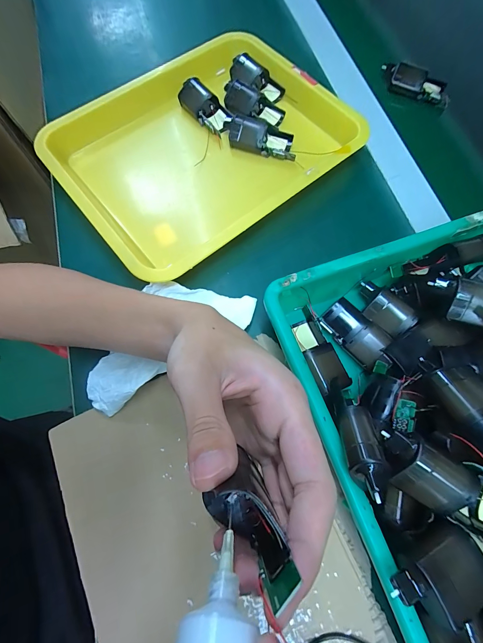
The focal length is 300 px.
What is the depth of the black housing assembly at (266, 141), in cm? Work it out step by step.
Endpoints: (228, 129), (291, 145)
Physical span ≈ 8.1 cm
Span in the image = √((291 - 228)² + (145 - 129)²) = 65 px
Depth = focal length × physical span / span in the image = 300 × 8.1 / 65 = 37.4 cm
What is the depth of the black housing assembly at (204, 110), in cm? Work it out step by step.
Endpoints: (182, 86), (227, 129)
Physical span ≈ 8.2 cm
Span in the image = √((227 - 182)² + (129 - 86)²) = 62 px
Depth = focal length × physical span / span in the image = 300 × 8.2 / 62 = 39.7 cm
